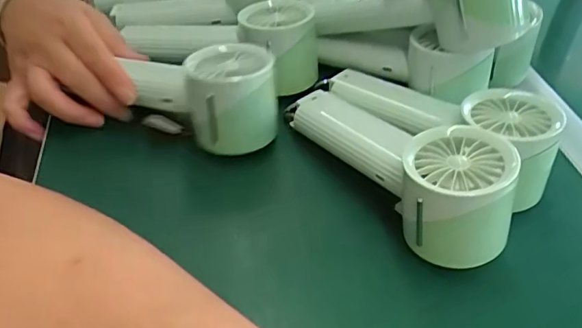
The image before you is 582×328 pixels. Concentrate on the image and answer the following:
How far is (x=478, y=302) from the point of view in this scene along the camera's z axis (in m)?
0.31

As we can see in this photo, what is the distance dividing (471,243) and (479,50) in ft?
0.47

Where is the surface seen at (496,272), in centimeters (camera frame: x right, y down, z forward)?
(12.8, 6.7, 31.7)

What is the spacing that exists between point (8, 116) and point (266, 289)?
0.795 ft

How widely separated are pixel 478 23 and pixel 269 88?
14.4cm

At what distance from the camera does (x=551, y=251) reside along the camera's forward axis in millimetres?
325

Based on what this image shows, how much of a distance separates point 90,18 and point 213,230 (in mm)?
193

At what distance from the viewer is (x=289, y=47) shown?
0.39 m

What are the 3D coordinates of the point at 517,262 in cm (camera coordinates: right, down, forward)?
(14.3, 6.2, 32.1)

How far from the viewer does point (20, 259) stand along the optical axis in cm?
22.5

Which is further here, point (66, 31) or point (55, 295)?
point (66, 31)

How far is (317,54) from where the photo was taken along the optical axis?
1.395ft

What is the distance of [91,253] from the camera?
226mm

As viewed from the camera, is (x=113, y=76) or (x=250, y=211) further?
(x=250, y=211)

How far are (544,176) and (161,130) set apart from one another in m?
0.27

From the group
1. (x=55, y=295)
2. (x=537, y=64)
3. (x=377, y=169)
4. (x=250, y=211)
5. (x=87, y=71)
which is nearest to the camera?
(x=55, y=295)

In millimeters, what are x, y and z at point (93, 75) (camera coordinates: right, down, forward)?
(-144, -64, 371)

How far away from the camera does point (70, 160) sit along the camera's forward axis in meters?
0.41

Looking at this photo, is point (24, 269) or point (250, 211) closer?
point (24, 269)

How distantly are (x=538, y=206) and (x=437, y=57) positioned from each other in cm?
12.7

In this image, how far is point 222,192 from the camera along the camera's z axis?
15.62 inches

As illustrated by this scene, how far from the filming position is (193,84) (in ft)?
1.09

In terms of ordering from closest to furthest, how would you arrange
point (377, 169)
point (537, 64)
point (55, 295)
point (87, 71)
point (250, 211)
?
1. point (55, 295)
2. point (377, 169)
3. point (87, 71)
4. point (250, 211)
5. point (537, 64)
